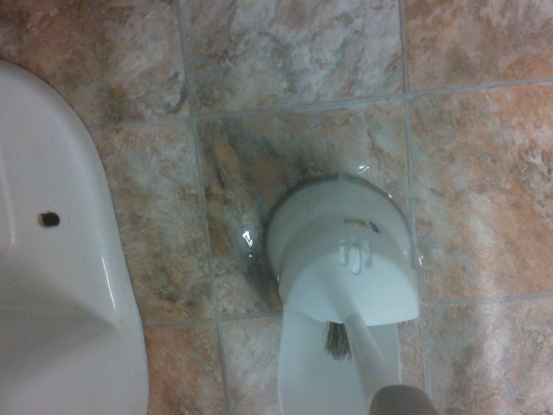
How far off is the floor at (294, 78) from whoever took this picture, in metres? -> Around 0.47 metres.
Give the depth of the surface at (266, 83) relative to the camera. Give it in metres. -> Around 0.48 metres.
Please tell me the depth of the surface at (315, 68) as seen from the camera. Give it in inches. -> Around 18 inches.
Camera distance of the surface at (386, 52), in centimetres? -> Around 46 centimetres.
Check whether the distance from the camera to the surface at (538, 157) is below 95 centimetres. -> Yep.
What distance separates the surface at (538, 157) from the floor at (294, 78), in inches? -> Around 9 inches.
